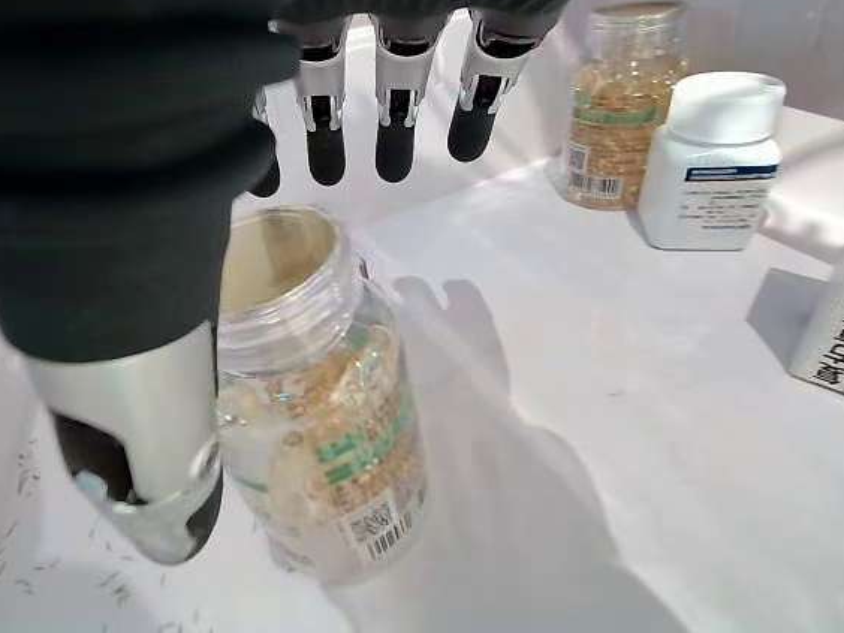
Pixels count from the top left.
Prompt: Give an estimate of the overall length of the white bottle located at (705, 163).
Response: 2.9 inches

Prompt: Say the depth of the white bottle located at (705, 163).
Response: 7.4 inches

